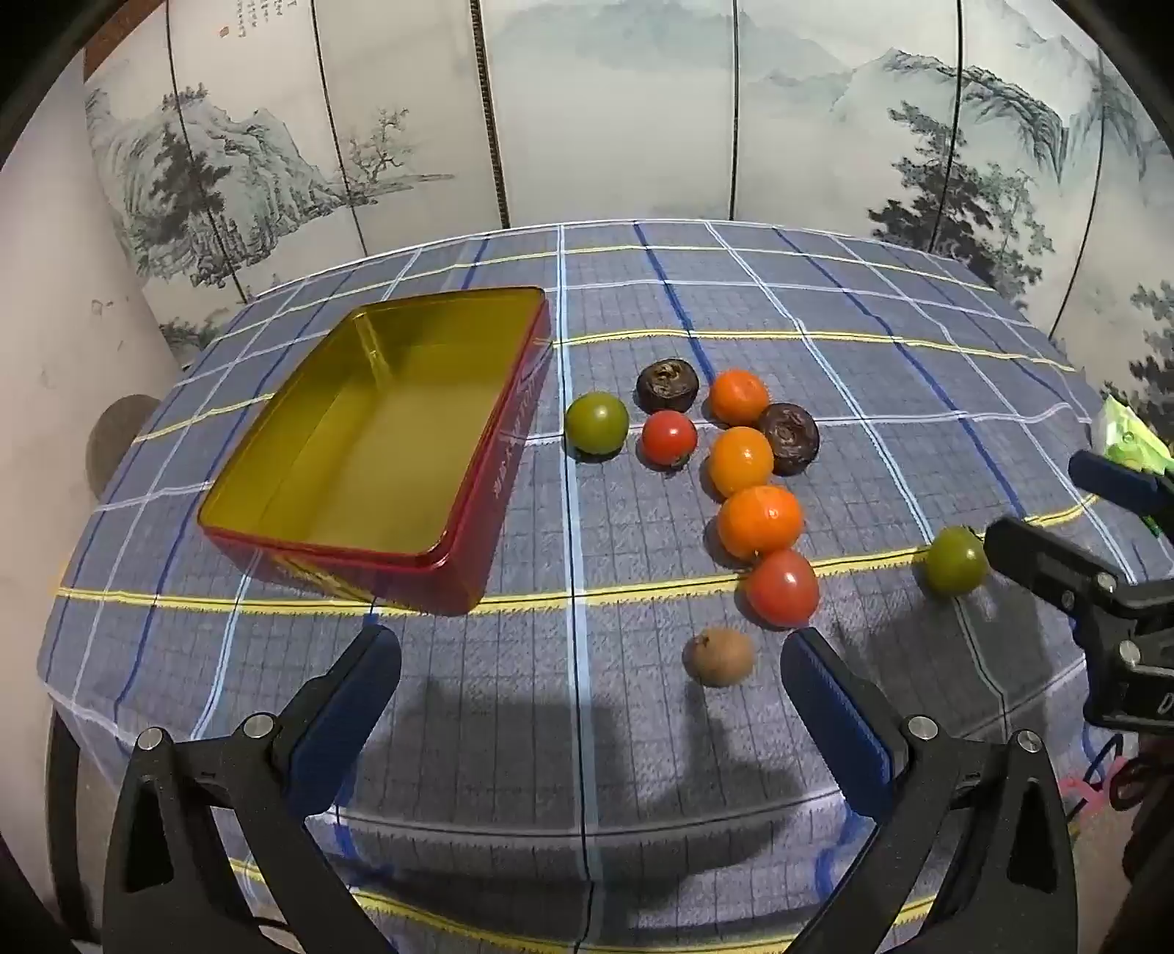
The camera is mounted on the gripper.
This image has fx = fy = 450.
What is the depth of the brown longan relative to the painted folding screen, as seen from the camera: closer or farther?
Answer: Closer
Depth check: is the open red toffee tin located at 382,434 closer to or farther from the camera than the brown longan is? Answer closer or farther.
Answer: Farther
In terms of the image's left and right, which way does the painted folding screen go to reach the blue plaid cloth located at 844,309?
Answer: Right
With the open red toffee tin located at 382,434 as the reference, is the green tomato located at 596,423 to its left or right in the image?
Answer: Right
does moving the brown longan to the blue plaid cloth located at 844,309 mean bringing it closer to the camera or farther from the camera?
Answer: Farther
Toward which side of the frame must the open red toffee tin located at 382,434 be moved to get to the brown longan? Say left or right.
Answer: Right
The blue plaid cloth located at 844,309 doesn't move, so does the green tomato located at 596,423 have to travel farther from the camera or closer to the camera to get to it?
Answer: Farther
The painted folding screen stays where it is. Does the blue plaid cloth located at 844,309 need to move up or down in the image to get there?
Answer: Up
